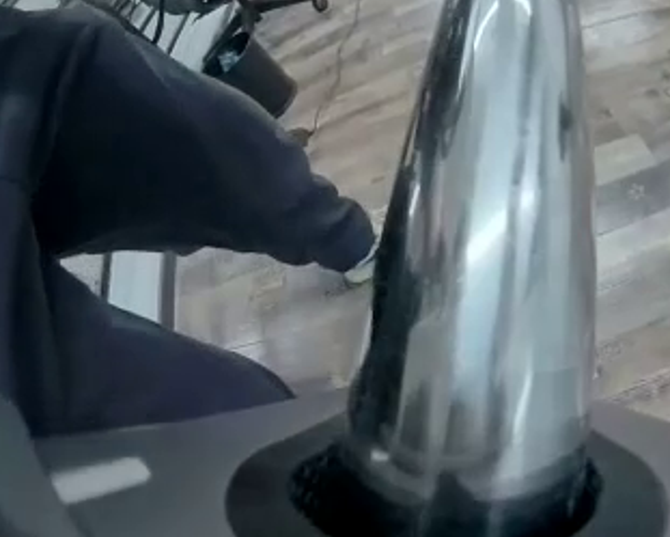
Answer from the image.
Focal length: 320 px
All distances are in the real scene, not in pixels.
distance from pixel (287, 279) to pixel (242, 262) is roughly 201 millimetres
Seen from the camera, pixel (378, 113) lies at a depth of 895 millimetres.
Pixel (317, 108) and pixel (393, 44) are 338 millimetres apart.
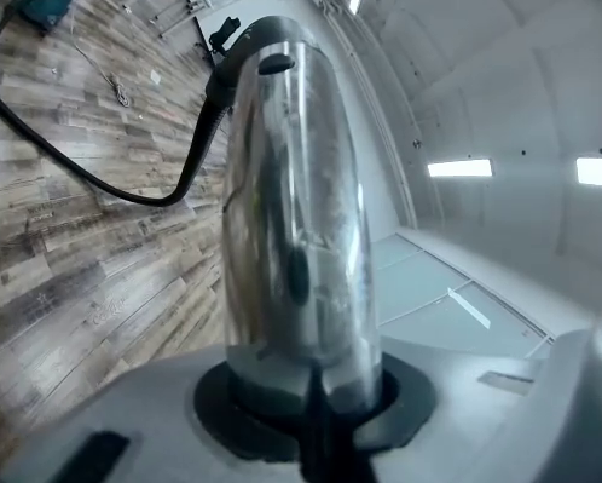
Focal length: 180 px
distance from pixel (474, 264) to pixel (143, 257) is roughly 3330 millimetres
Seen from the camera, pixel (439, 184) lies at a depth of 3244 millimetres.
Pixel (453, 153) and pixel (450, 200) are 967 millimetres apart.
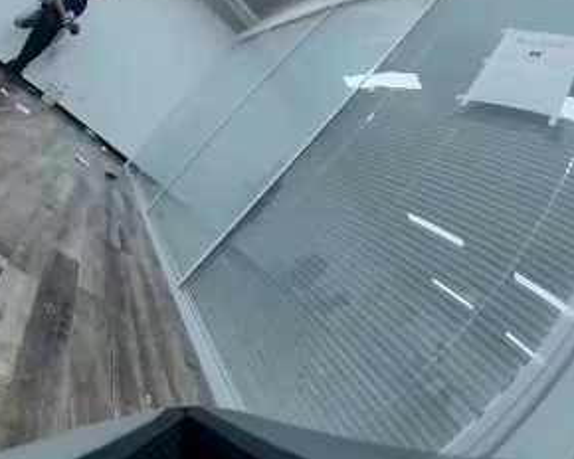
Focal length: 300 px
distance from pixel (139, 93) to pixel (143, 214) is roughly 2652 millimetres
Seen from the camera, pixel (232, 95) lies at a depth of 2624 millimetres.
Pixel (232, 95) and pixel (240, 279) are 2043 millimetres apart.
